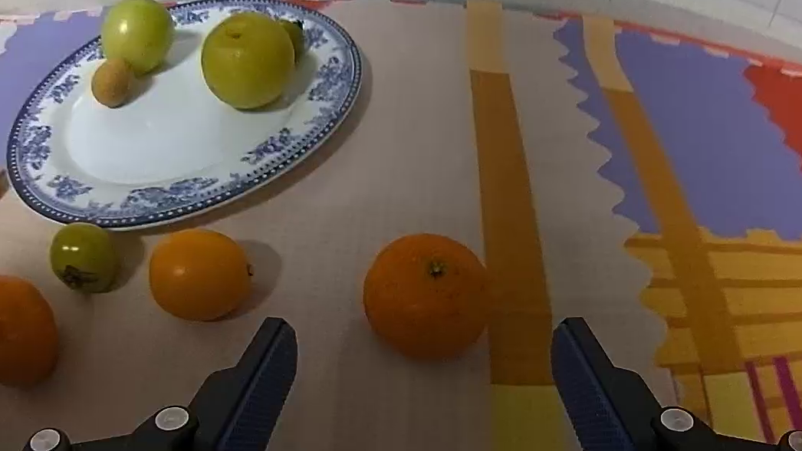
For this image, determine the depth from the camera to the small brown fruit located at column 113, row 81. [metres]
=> ~0.222 m
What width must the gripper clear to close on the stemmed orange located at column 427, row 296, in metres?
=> ~0.040 m
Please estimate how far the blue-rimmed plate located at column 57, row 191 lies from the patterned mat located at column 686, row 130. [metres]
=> ~0.355 m
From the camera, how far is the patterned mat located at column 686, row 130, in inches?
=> ~10.4 in
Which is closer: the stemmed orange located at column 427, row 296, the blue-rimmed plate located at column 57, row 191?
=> the stemmed orange
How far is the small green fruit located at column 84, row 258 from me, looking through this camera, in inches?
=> ~5.7 in
